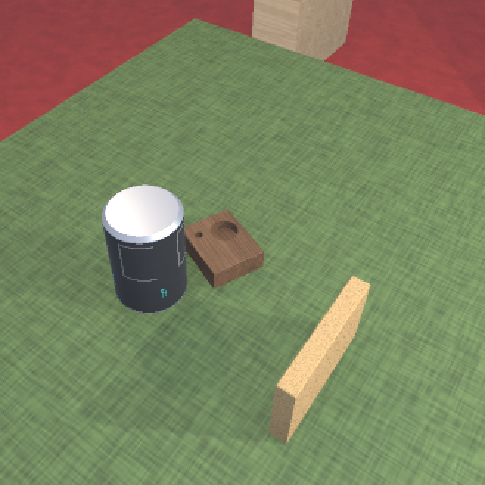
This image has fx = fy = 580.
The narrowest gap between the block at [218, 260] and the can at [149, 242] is 1.7 cm.
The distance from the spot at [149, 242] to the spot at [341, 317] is 17.2 cm.
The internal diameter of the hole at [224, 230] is 3.0 cm.
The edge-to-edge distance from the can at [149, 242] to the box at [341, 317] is 14.4 cm.
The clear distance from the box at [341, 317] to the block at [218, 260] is 10.3 cm.
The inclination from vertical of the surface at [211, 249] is 90°.
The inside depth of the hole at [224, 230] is 1.2 cm.
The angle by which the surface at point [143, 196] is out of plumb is 90°.
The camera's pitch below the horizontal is 47°.
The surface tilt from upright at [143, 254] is 0°.
